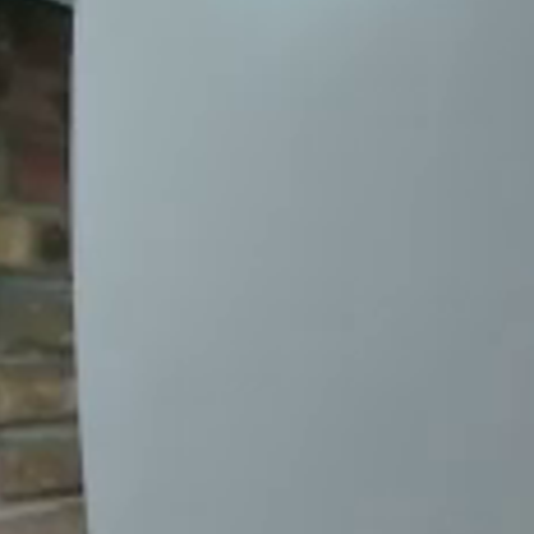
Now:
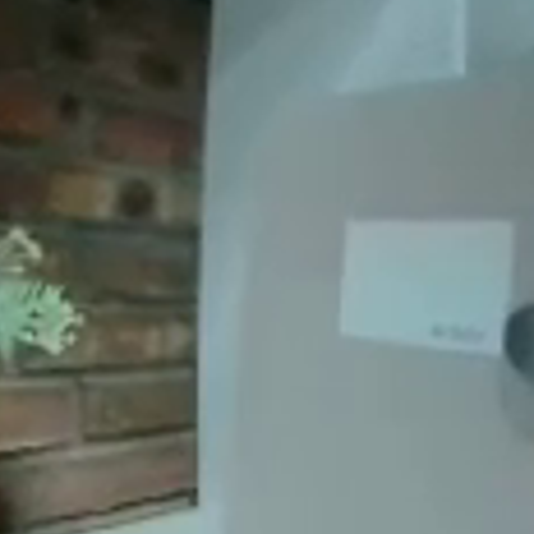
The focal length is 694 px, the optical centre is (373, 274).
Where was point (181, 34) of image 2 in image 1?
hidden
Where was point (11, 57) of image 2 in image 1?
out of view
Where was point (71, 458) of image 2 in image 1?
out of view
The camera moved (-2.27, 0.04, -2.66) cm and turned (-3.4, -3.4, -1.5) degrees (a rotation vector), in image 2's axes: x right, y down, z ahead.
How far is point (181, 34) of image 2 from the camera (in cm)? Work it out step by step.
Match in image 1: hidden, so can't triangulate
Depth ≈ 60.0 cm
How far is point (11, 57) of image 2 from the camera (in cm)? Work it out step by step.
Match in image 1: out of view, so can't triangulate
Depth ≈ 47.4 cm
